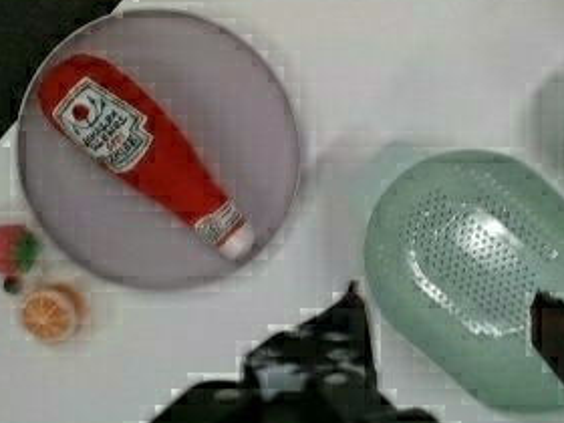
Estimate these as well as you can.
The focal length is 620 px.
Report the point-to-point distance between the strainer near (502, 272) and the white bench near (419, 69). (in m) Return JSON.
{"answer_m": 0.202}

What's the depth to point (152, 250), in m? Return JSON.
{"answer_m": 0.580}

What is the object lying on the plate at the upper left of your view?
A ketchup bottle

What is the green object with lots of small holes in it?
A strainer

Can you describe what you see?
I see a toy-like ketchup bottle on a round greyish plate, a green strainer, a small orange half and a red item with a green top on a white surface, with parts of my black gripper in view.

